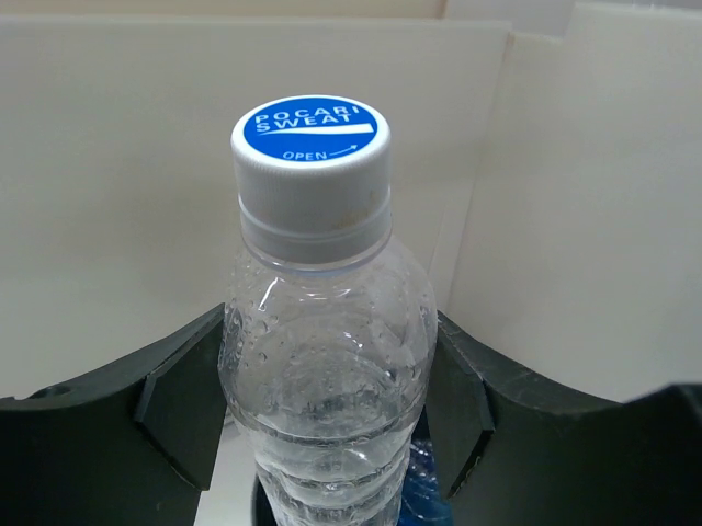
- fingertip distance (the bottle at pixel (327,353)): 4.1 centimeters
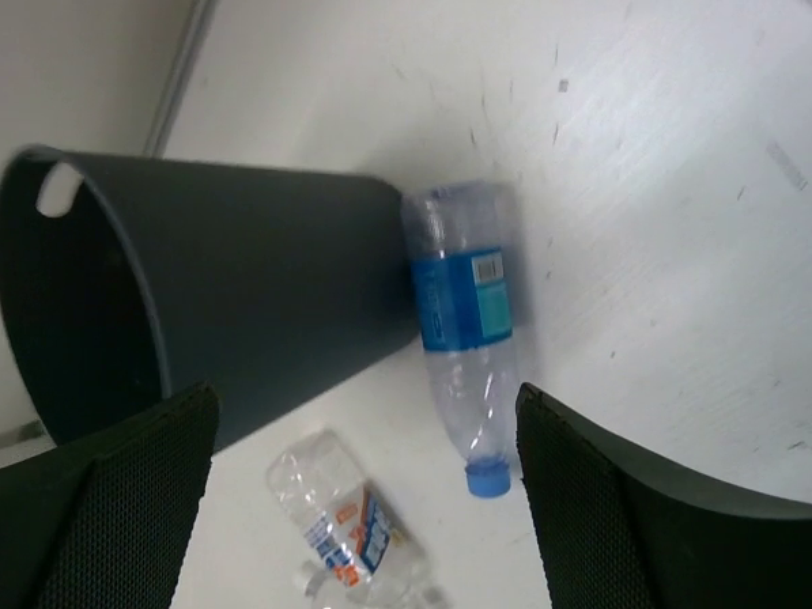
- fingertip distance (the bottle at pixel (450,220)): 21.9 centimeters
